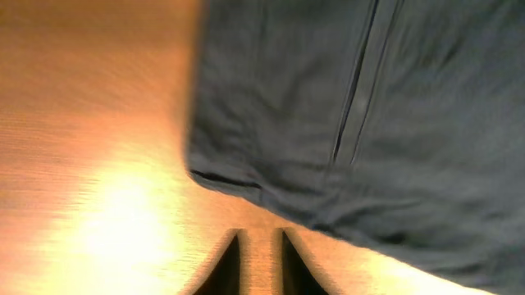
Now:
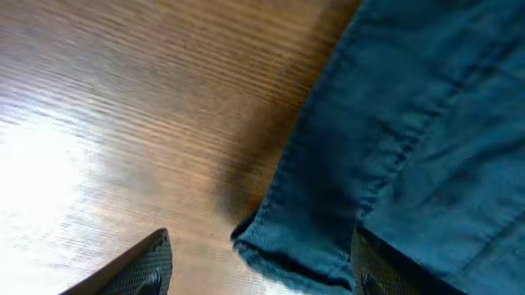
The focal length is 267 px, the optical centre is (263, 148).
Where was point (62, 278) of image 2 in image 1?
[118, 226]
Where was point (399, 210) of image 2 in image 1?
[286, 131]
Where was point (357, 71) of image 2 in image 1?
[219, 56]
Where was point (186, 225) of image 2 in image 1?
[169, 175]
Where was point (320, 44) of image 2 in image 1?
[194, 50]
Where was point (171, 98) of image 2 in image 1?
[136, 103]
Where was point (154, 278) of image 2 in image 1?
on the gripper
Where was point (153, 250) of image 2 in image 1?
on the gripper
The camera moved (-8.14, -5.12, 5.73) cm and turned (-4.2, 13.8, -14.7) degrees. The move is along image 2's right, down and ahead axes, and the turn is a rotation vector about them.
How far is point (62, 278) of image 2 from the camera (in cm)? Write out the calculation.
In image 1: (118, 226)
Lens distortion: small
Corrected for the turn = (118, 226) rotated by (4.2, -13.8, 14.7) degrees = (7, 163)
Parallax in y = 163 - 278 = -115 px
Pixels from centre = 163 - 148 = 15 px
Depth = (focal length · move down - pixels from centre · move ahead) / parallax = (267 · (-5.12) - 15 · 5.73) / (-115) = (-1367.04 - 85.95) / (-115) = -1452.99 / (-115) = 12.6 cm
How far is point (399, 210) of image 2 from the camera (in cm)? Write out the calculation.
In image 1: (286, 131)
Lens distortion: small
Corrected for the turn = (286, 131) rotated by (4.2, -13.8, 14.7) degrees = (228, 109)
Parallax in x = 228 - 399 = -171 px
Pixels from centre = 228 - 263 = -35 px
Depth = (focal length · move right - pixels from centre · move ahead) / parallax = (267 · (-8.14) - (-35) · 5.73) / (-171) = (-2173.38 - (-200.55)) / (-171) = -1972.83 / (-171) = 11.5 cm
